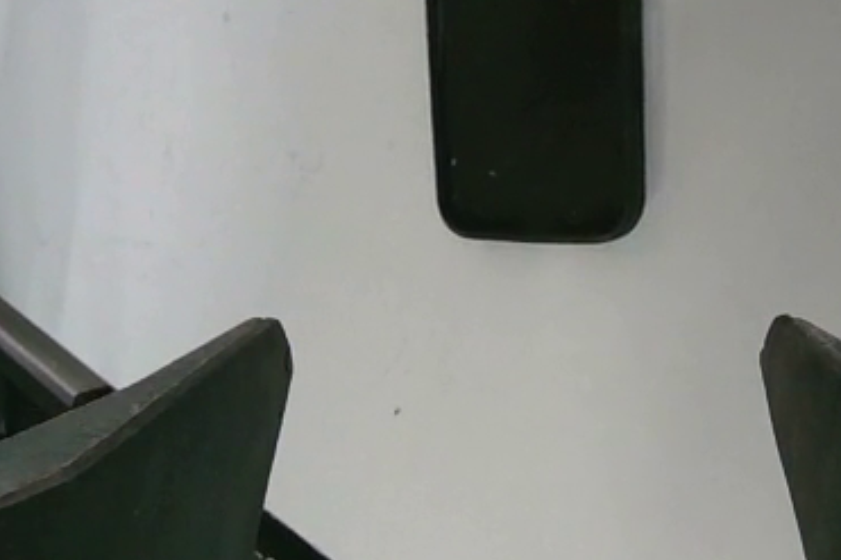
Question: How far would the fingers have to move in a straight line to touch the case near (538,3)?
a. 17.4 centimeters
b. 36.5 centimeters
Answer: a

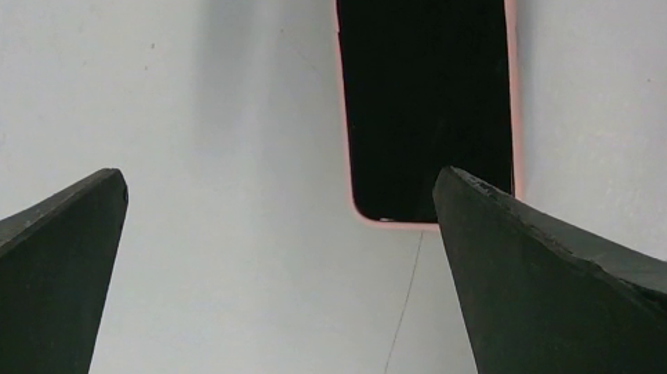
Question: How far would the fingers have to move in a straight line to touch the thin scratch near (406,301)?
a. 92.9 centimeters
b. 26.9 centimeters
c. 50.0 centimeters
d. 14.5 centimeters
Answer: d

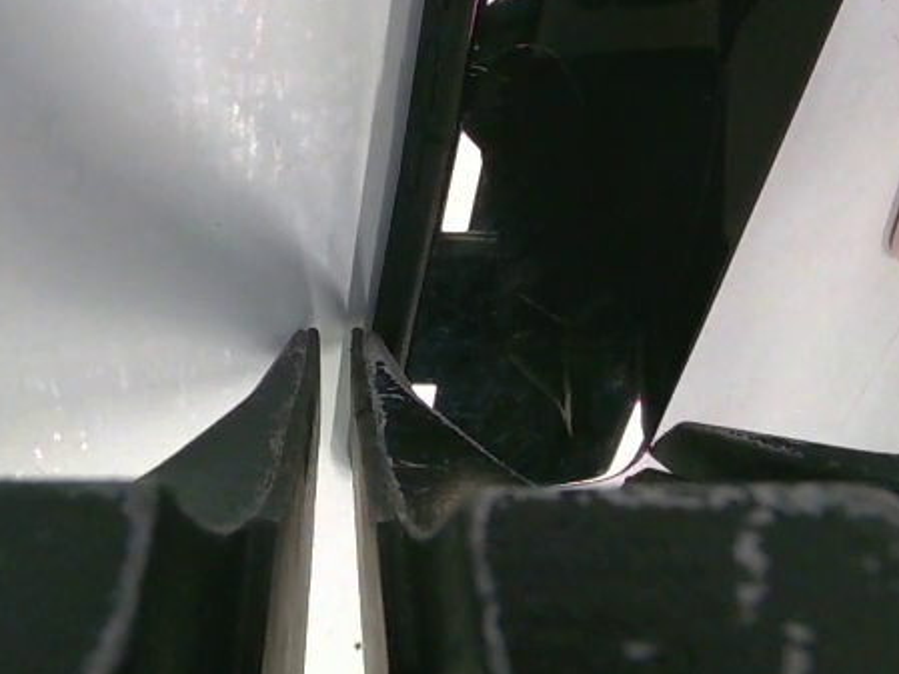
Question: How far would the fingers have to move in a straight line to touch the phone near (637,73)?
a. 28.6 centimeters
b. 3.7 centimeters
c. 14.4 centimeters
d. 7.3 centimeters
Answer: d

